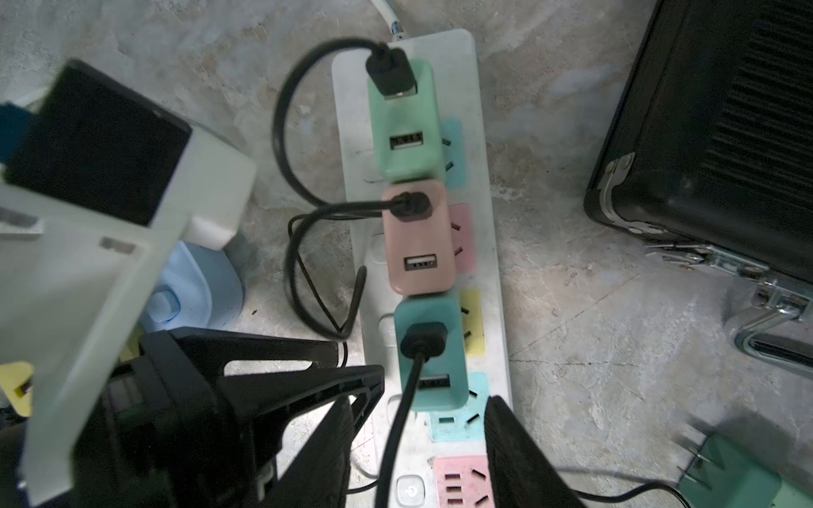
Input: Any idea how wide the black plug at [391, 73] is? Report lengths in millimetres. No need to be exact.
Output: 13 mm
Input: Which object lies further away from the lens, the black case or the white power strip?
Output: the white power strip
